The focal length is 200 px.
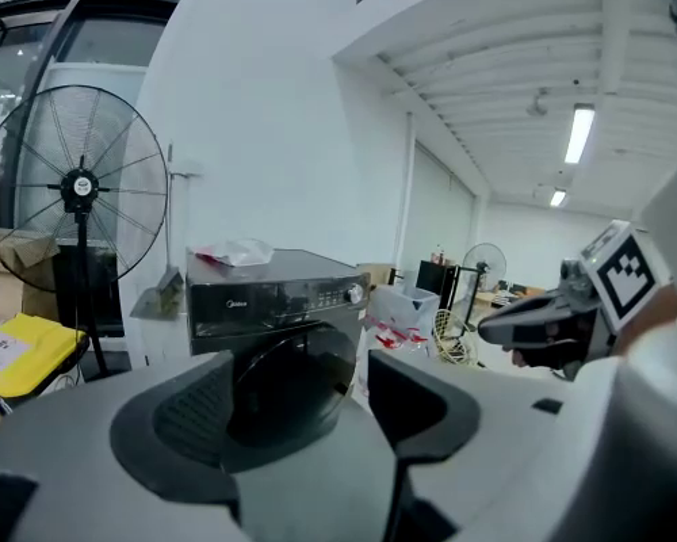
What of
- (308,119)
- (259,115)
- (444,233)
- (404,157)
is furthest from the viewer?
(444,233)

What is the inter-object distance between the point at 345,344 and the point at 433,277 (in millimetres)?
2228

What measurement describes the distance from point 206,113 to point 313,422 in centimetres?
160.8

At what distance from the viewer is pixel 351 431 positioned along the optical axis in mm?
979

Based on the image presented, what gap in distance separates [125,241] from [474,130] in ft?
12.967

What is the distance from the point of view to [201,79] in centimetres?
68.8

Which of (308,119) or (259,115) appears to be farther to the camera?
(308,119)

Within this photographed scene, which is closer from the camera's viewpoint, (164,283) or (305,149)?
(164,283)

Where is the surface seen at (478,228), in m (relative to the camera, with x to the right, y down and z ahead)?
(3.696, -1.037, 4.891)

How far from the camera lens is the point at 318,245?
5.044 feet

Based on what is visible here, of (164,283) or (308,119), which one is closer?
(164,283)

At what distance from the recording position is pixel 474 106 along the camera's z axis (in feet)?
5.911

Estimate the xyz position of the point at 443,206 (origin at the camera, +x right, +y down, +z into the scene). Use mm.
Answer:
(1859, -1084, 3355)

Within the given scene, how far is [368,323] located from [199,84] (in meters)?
2.299

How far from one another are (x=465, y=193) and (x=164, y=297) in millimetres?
5351

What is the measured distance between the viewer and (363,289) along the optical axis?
2.462 ft

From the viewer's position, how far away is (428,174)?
2.796 m

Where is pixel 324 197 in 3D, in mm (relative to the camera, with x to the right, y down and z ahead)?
(-98, -550, 1461)

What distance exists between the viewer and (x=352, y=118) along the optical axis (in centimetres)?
145.6

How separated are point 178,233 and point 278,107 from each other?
1.007m

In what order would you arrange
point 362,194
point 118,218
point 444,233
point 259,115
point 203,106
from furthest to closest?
point 444,233
point 362,194
point 259,115
point 203,106
point 118,218

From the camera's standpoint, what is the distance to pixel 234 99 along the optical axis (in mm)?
854

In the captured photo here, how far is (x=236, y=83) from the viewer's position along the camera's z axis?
82.2 centimetres
